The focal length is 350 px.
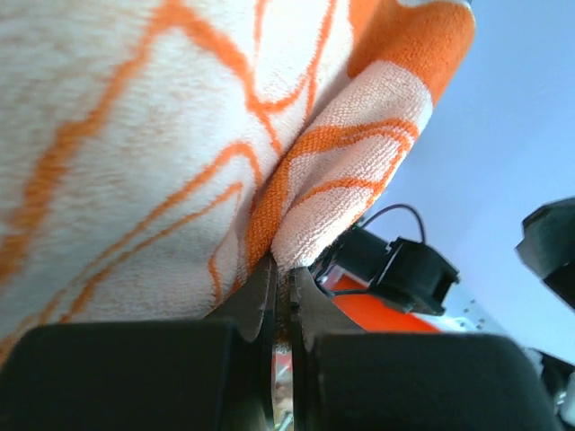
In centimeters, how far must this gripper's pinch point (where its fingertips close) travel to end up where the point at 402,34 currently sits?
11.2

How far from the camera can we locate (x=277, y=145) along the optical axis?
0.132 meters

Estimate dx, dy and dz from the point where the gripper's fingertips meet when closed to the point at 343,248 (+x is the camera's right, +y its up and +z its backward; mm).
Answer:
(74, -19, -311)

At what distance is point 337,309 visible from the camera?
8.8 centimetres

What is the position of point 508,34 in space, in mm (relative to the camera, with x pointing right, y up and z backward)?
(349, 292, -549)

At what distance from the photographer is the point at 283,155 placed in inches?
5.58

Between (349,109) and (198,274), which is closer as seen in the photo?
(198,274)

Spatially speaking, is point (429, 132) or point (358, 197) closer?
point (358, 197)

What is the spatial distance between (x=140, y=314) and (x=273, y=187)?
70 millimetres

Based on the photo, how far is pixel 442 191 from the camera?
0.710 metres

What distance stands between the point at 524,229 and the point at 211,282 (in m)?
0.141

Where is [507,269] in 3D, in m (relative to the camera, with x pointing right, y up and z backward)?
(0.436, -0.102, -0.694)

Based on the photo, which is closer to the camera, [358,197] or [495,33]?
[358,197]

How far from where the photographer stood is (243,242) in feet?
0.442

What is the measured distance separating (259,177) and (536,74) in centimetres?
63.2

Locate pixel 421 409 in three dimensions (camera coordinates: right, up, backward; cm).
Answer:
(1.2, -1.8, -3.2)

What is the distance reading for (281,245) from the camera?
131 mm

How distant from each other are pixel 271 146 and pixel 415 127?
0.202 ft

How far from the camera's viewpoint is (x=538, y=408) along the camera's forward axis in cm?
3.0

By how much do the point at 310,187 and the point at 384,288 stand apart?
326mm

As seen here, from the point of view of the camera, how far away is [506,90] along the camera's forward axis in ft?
1.921

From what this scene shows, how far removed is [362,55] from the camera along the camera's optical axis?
15.4 cm

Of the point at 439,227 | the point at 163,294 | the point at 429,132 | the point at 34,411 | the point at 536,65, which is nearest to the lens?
the point at 34,411

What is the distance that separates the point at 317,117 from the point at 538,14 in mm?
589

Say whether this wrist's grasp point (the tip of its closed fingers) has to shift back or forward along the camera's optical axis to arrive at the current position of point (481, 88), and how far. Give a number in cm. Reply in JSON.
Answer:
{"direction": "forward", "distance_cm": 45.0}

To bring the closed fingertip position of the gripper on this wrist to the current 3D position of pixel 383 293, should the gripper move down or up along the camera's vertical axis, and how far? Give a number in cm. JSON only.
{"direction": "down", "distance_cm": 7.3}

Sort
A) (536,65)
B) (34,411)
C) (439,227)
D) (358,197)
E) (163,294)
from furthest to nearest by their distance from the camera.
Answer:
1. (439,227)
2. (536,65)
3. (358,197)
4. (163,294)
5. (34,411)
